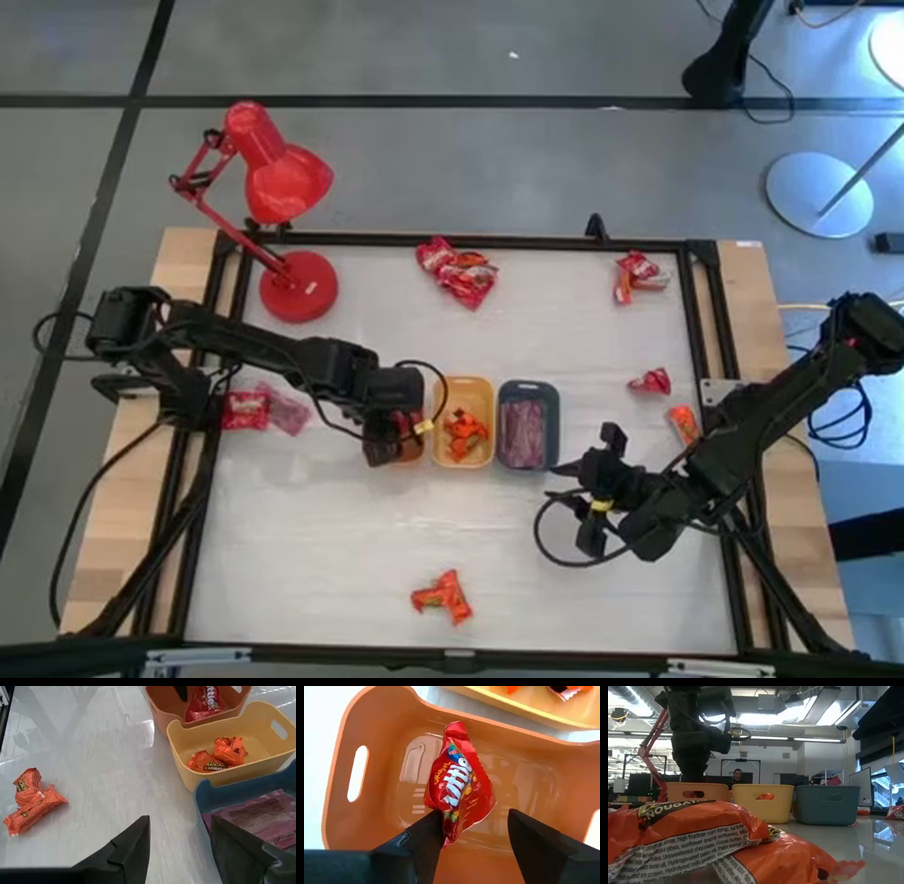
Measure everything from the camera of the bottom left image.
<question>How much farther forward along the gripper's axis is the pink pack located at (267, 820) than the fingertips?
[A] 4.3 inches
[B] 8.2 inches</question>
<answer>A</answer>
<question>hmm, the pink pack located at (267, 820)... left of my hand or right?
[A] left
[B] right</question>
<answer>B</answer>
